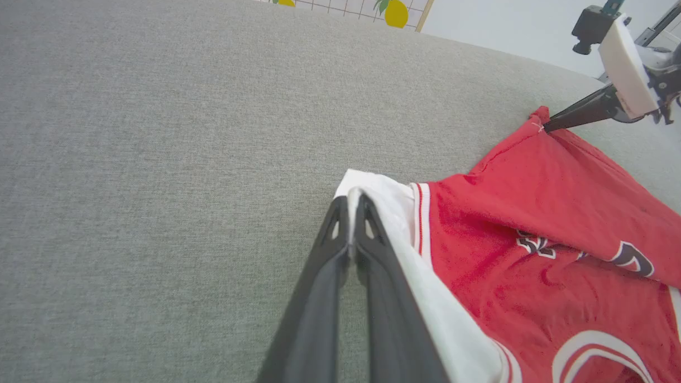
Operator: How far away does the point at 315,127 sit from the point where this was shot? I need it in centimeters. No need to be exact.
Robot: ~22 cm
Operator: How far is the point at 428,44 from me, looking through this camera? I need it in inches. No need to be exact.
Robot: ~15 in
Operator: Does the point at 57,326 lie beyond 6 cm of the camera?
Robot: Yes
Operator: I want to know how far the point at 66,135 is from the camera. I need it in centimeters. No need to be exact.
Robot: ~17 cm
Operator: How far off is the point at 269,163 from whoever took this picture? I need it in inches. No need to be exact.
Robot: ~8 in
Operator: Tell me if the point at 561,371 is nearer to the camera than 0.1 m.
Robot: No
